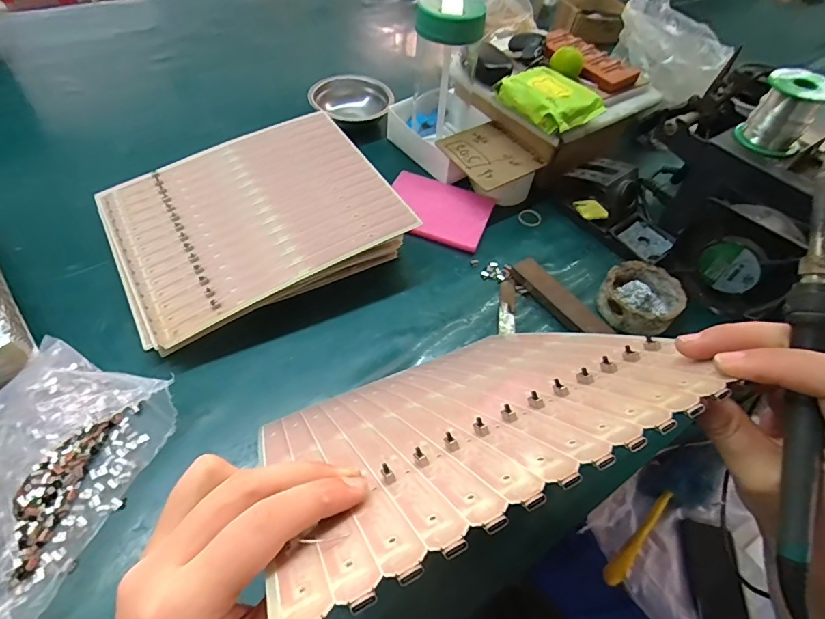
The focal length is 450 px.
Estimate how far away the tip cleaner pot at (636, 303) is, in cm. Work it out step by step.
Endpoints: (596, 299), (687, 299)
Actual size ≈ 10.4 cm
Size in pixels = 687 − 596 = 91 px
Distance = focal length × actual size ÷ size in pixels = 450 × 10.4 ÷ 91 = 51.4 cm
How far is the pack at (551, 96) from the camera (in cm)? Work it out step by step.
Endpoints: (503, 78), (585, 124)
Actual size ≈ 12.4 cm
Size in pixels = √((585 − 503)² + (124 − 78)²) = 94 px
Distance = focal length × actual size ÷ size in pixels = 450 × 12.4 ÷ 94 = 59.4 cm
